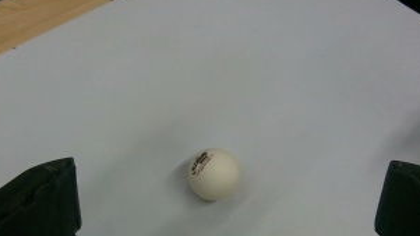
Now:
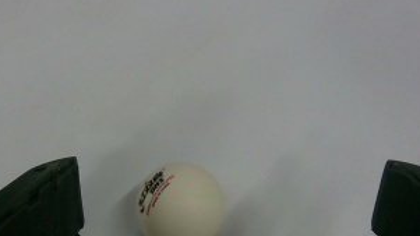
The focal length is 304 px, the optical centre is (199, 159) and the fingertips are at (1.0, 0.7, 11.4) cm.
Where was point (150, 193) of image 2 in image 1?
[199, 163]
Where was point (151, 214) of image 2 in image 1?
[199, 176]
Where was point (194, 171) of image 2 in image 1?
[224, 153]
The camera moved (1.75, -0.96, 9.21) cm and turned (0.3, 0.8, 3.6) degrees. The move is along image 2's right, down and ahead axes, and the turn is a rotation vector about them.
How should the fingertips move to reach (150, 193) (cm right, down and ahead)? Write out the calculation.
In image 1: (199, 163)
Lens distortion: small
Corrected for the turn = (199, 163) rotated by (-0.3, -0.8, -3.6) degrees = (195, 165)
Shift in x = 195 - 150 = 45 px
Pixels from centre = 195 - 199 = -4 px
Depth = (focal length * move right - pixels from centre * move ahead) / shift = (304 * 1.75 - (-4) * 9.21) / 45 = (532 - (-36.84)) / 45 = 568.84 / 45 = 12.6 cm
Right of the camera = (x - centre x) * depth / focal length = (150 - 199) * 12.6 / 304 = -2.0 cm
Down from the camera = (y - centre y) * depth / focal length = (193 - 159) * 12.6 / 304 = 1.4 cm
Offset = (right, down, depth) - fingertips = (-2.0, 1.4, 12.6) - (1.0, 0.7, 11.4) = (-3.0, 0.7, 1.2) cm
If I closed now, would that point be between the fingertips? maybe
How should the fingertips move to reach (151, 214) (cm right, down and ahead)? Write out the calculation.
In image 1: (199, 176)
Lens distortion: small
Corrected for the turn = (199, 176) rotated by (-0.3, -0.8, -3.6) degrees = (196, 178)
Shift in x = 196 - 151 = 45 px
Pixels from centre = 196 - 199 = -3 px
Depth = (focal length * move right - pixels from centre * move ahead) / shift = (304 * 1.75 - (-3) * 9.21) / 45 = (532 - (-27.63)) / 45 = 559.63 / 45 = 12.4 cm
Right of the camera = (x - centre x) * depth / focal length = (151 - 199) * 12.4 / 304 = -2.0 cm
Down from the camera = (y - centre y) * depth / focal length = (214 - 159) * 12.4 / 304 = 2.2 cm
Offset = (right, down, depth) - fingertips = (-2.0, 2.2, 12.4) - (1.0, 0.7, 11.4) = (-3.0, 1.5, 1.0) cm
If I closed now, would that point be between the fingertips? maybe
